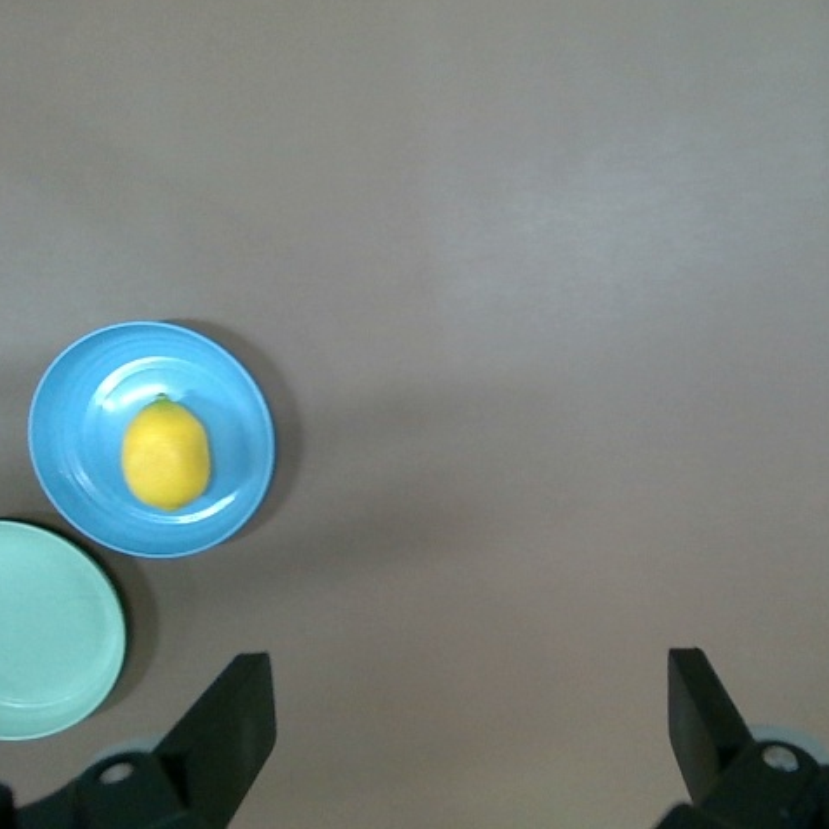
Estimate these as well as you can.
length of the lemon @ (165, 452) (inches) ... 3
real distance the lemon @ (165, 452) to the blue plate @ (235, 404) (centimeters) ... 7
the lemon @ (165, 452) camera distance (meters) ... 0.51
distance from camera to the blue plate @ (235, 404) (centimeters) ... 55
